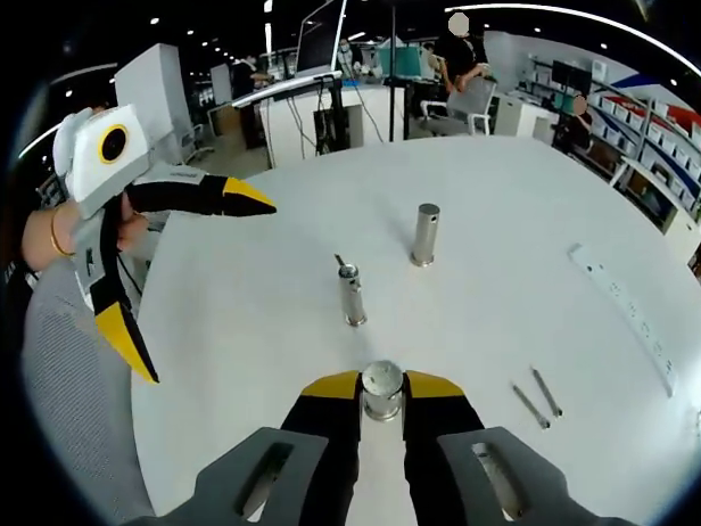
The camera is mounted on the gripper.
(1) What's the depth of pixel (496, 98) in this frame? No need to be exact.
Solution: around 226 centimetres
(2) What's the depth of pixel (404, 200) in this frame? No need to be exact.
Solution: around 33 centimetres
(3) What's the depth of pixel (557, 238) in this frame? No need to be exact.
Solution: around 25 centimetres
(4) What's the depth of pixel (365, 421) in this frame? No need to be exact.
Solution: around 14 centimetres
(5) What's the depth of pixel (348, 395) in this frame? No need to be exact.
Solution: around 9 centimetres
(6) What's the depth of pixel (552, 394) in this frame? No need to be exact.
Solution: around 13 centimetres
